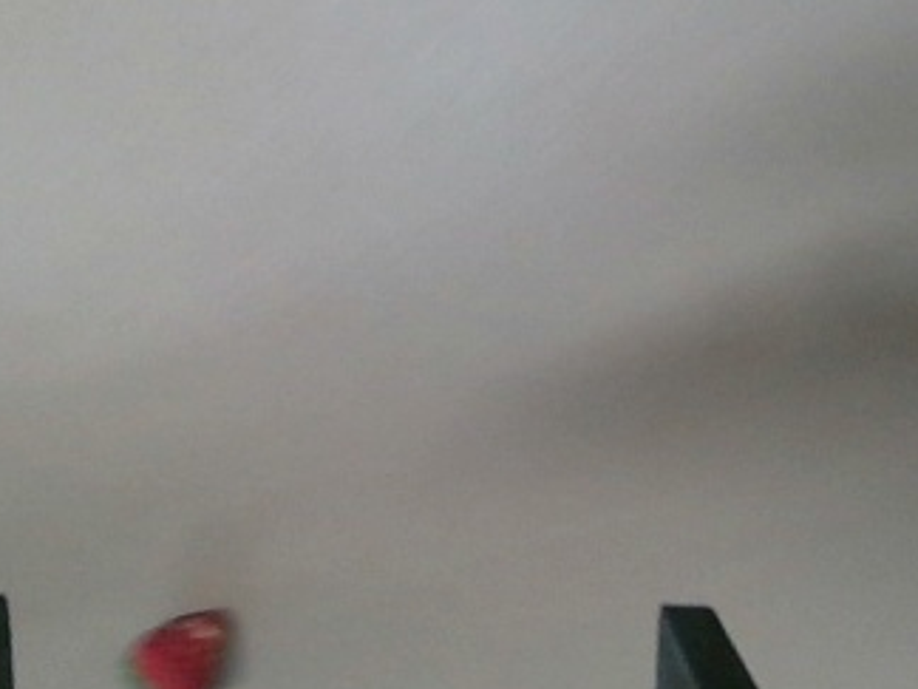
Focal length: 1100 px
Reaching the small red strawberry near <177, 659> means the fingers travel 0.07 m to the left, 0.11 m down and 0.19 m forward.
